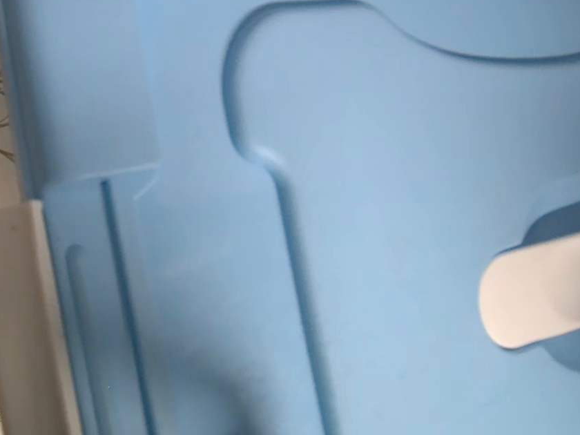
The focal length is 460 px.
Is the point at column 255, row 157 nearer to the point the photo was taken from than the white side latch at column 25, row 352? Reply YES or NO.

NO

Please estimate how far the point at column 533, row 200 lies from the white side latch at column 25, row 352. I need it in inches.

~5.6 inches

From the camera, how far is the point at column 237, row 293, in inches?

Looks like 4.0 inches.

Give me the depth of the point at column 450, row 50. I need it in inches.

It's about 5.8 inches away.

